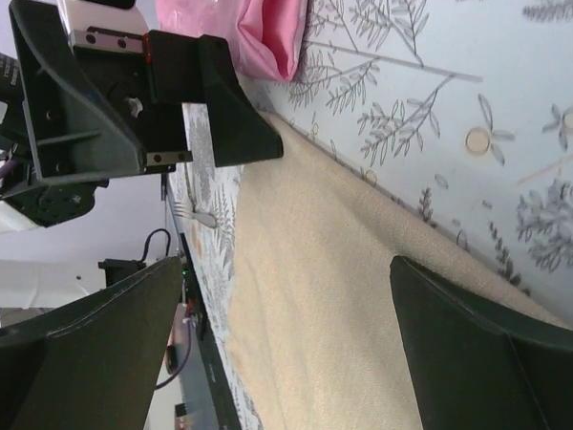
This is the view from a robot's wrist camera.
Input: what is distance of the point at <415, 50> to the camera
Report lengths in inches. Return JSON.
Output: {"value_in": 5.4}
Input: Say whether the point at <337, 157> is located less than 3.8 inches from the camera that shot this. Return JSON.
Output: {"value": false}
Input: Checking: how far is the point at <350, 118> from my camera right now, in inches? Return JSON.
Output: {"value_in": 6.9}
